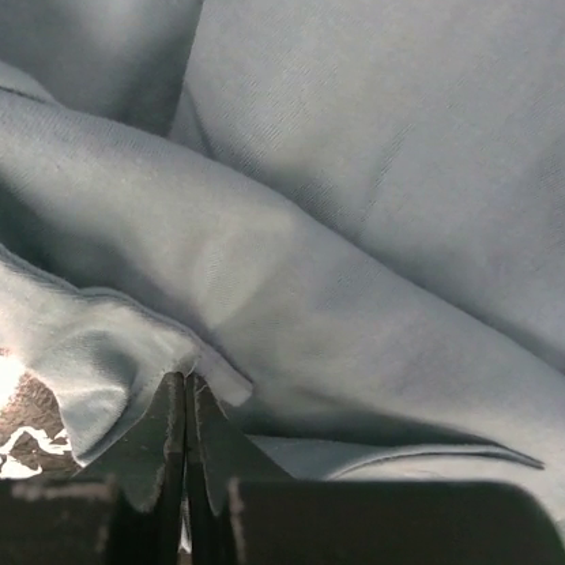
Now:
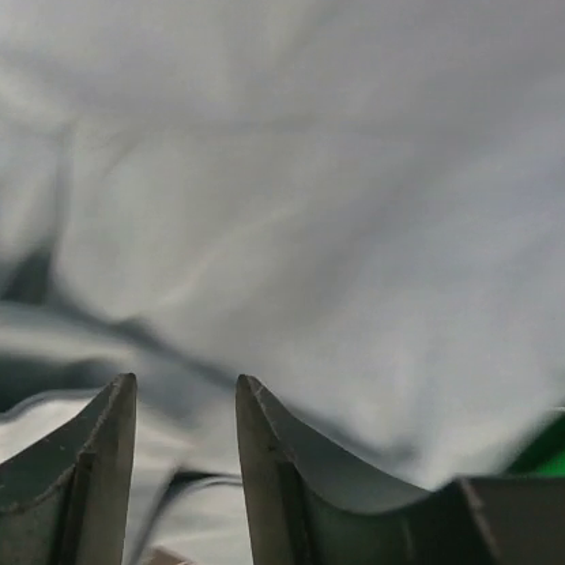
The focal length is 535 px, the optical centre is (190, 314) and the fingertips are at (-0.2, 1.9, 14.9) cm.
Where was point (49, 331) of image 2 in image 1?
[172, 170]
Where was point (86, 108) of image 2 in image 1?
out of view
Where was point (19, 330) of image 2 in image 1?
[126, 161]
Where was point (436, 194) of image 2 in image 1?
out of view
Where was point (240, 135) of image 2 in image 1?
out of view
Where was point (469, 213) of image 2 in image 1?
out of view
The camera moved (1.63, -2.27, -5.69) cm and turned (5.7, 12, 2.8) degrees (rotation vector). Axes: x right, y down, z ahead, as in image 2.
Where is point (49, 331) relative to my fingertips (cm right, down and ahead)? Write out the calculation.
In image 1: (172, 170)
Lens distortion: small
Corrected for the turn = (172, 170) rotated by (-5.7, -12, -2.8) degrees = (53, 226)
Shift in y = 226 − 331 = -105 px
Pixels from centre = 226 − 314 = -88 px
Depth = (focal length × move down − pixels from centre × move ahead) / shift = (535 × (-2.27) − (-88) × (-5.69)) / (-105) = (-1214.45 − 500.72) / (-105) = -1715.17 / (-105) = 16.3 cm
Right of the camera = (x − centre x) × depth / focal length = (49 − 190) × 16.3 / 535 = -4.3 cm
Down from the camera = (y − centre y) × depth / focal length = (331 − 314) × 16.3 / 535 = 0.5 cm
Offset = (right, down, depth) − fingertips = (-4.3, 0.5, 16.3) − (-0.2, 1.9, 14.9) = (-4.1, -1.4, 1.4) cm
Between the fingers? no
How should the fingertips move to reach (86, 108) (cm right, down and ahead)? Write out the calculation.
In image 1: out of view, so can't triangulate
Estimated depth ≈ 13.7 cm
Right of the camera = (x − centre x) × depth / focal length = (86 − 190) × 13.7 / 535 = -2.7 cm
Down from the camera = (y − centre y) × depth / focal length = (108 − 314) × 13.7 / 535 = -5.3 cm
Offset = (right, down, depth) − fingertips = (-2.7, -5.3, 13.7) − (-0.2, 1.9, 14.9) = (-2.5, -7.2, -1.2) cm
Between the fingers? no
